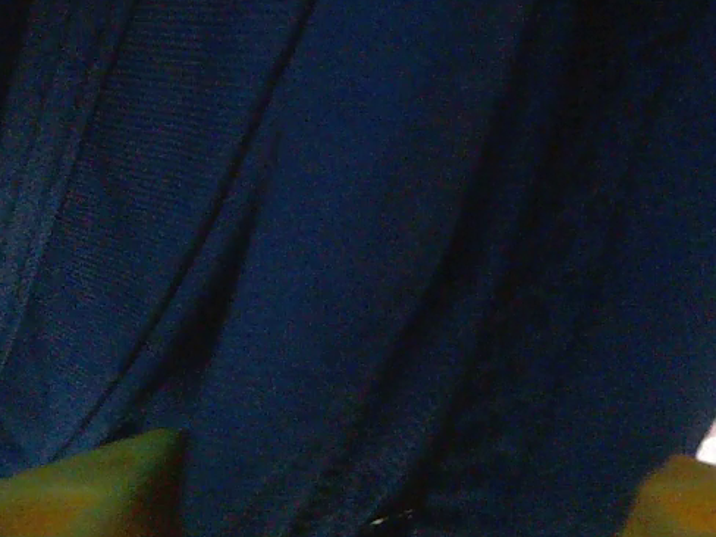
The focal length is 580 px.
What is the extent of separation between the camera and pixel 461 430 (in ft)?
0.263

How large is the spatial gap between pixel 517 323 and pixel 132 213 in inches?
2.29

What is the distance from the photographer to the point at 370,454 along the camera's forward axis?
79mm

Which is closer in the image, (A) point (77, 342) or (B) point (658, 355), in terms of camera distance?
(B) point (658, 355)

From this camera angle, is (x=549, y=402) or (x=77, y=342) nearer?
(x=549, y=402)

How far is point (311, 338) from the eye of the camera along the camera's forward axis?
0.236ft

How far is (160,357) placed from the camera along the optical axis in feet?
0.305

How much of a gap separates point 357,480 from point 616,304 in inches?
1.65

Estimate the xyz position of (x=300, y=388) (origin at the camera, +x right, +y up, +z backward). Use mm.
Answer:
(-7, -15, -74)

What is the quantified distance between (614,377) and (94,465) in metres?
0.070

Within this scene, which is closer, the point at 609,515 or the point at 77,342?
the point at 609,515

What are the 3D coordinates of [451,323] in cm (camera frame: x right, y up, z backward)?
(1.2, -0.7, -7.5)

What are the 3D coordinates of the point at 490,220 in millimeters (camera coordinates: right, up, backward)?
(17, 6, -71)

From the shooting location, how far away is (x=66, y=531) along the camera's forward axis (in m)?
0.063

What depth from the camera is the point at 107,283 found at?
93mm

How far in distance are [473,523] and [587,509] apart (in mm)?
15

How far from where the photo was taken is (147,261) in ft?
0.287

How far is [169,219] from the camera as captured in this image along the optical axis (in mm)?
83

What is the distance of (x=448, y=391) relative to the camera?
7.7 centimetres

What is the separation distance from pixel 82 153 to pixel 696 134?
0.085 meters
